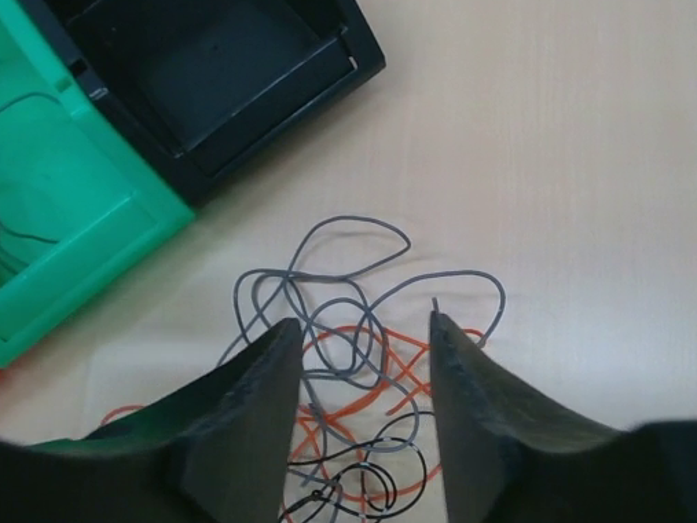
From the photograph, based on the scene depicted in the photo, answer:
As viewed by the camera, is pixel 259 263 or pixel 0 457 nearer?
pixel 0 457

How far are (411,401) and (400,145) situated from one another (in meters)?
0.131

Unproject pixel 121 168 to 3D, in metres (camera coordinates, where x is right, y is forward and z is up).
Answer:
(-0.100, 0.246, 0.041)

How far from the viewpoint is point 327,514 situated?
9.86 inches

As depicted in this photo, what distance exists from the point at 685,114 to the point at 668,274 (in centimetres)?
8.4

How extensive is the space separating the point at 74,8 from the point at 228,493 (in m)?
0.348

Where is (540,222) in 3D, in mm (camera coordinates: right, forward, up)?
(95, 263, 19)

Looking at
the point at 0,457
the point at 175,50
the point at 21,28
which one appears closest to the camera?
the point at 0,457

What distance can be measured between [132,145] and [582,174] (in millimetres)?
213

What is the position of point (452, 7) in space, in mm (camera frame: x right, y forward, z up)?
(58, 298, 142)

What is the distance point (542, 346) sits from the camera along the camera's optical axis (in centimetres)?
25.0

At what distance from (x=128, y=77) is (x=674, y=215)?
0.304 metres

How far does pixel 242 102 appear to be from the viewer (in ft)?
0.845

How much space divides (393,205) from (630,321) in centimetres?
12.7

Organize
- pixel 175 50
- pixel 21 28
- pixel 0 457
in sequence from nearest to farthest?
pixel 0 457
pixel 21 28
pixel 175 50

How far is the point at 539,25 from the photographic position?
28.6 cm

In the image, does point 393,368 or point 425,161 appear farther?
point 425,161

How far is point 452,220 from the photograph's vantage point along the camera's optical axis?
0.890 ft

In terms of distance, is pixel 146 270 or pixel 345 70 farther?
pixel 146 270

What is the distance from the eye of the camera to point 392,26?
302 mm

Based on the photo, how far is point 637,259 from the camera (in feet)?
0.824

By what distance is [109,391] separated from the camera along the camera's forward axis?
11.16 inches

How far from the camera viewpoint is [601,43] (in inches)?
10.94
